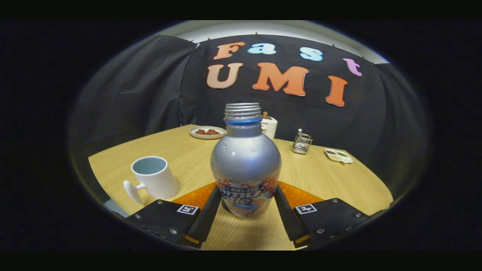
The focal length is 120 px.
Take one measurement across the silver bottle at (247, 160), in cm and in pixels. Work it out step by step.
Actual span ≈ 6.3 cm
Edges: (210, 160), (281, 160)
Span in the image = 281 - 210 = 71 px
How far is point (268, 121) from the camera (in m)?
0.529
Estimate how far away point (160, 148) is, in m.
0.424
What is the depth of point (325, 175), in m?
0.339
